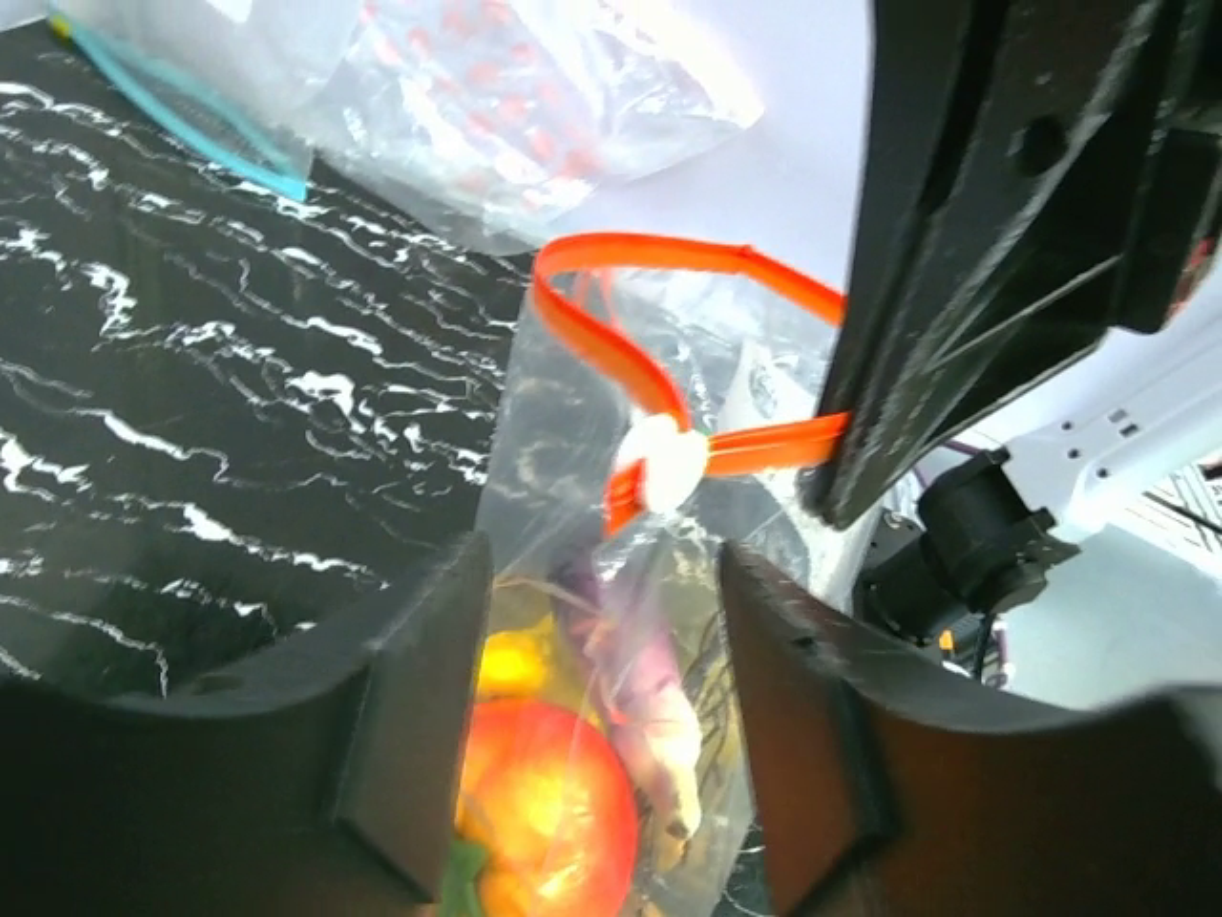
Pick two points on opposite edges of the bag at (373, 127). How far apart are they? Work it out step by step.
Actual size ≈ 46.2 cm
Endpoints: (165, 127), (745, 127)
Size in pixels = 745 - 165 = 580 px
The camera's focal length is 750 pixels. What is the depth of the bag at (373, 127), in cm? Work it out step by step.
Distance from the camera = focal length × actual size / size in pixels = 750 × 46.2 / 580 = 59.7 cm
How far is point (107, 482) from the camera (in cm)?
38.3
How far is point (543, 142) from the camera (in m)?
0.645
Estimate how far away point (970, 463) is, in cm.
47.7
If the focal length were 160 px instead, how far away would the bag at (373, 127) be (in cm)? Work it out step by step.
Distance from the camera = focal length × actual size / size in pixels = 160 × 46.2 / 580 = 12.7 cm
